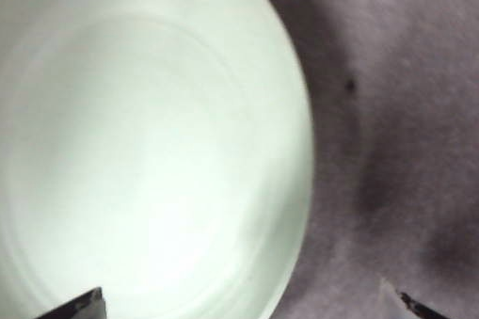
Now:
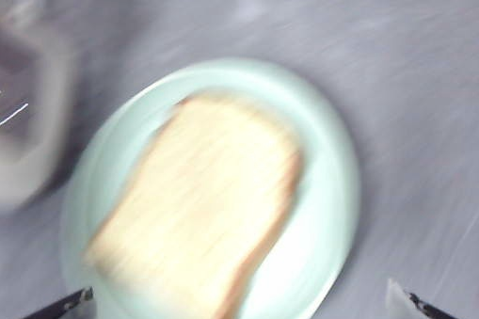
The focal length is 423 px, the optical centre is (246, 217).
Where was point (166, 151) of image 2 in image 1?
out of view
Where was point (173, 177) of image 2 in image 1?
out of view
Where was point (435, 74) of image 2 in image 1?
out of view
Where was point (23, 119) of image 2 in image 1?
out of view
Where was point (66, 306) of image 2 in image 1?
on the gripper
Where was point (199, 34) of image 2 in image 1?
out of view
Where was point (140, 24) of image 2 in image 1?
out of view
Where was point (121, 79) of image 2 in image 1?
out of view
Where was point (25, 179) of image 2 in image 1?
out of view
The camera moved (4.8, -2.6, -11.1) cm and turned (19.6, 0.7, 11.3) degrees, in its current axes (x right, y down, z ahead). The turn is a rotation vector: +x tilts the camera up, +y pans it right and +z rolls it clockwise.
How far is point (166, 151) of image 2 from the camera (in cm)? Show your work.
Match in image 1: out of view, so can't triangulate
Depth by eye ≈ 28.6 cm
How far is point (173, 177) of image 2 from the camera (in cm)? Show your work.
Match in image 1: out of view, so can't triangulate
Depth by eye ≈ 28.1 cm
